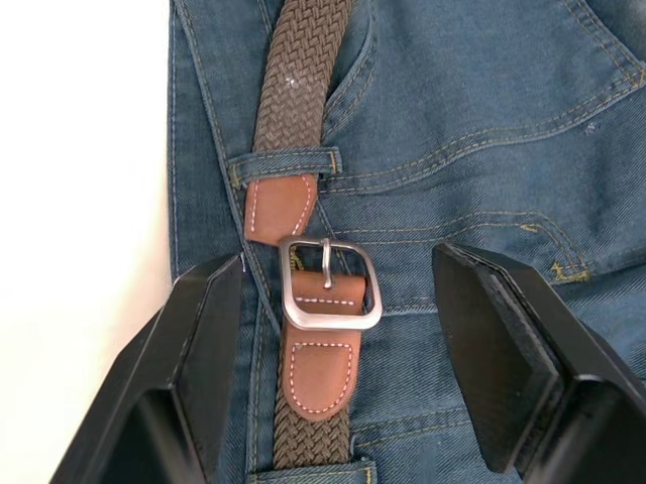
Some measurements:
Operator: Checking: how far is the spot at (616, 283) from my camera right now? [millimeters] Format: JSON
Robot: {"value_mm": 196}
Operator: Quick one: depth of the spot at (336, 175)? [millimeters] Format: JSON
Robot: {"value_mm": 177}
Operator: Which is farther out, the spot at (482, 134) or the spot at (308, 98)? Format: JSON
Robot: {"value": "spot at (482, 134)"}
